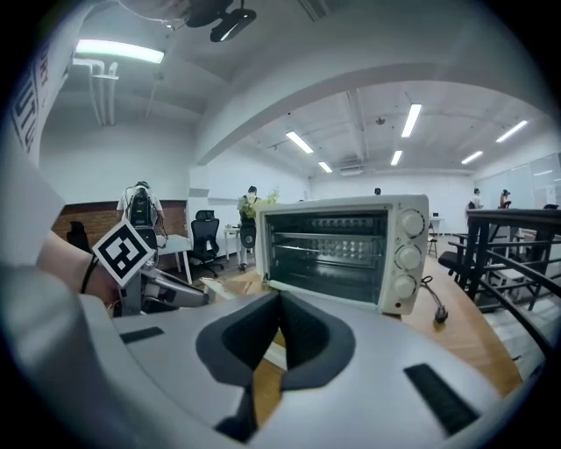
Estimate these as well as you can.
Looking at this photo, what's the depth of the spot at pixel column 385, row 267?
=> 0.21 m
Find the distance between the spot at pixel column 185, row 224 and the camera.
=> 2.31 m
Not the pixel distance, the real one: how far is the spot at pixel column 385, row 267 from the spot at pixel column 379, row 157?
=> 6.18 m
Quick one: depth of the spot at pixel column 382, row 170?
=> 4.40 m
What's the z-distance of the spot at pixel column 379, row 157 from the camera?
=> 4.29 m
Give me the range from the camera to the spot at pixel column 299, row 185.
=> 5.39 m
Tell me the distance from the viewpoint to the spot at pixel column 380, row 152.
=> 4.10 m
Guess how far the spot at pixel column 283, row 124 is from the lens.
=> 2.89 m
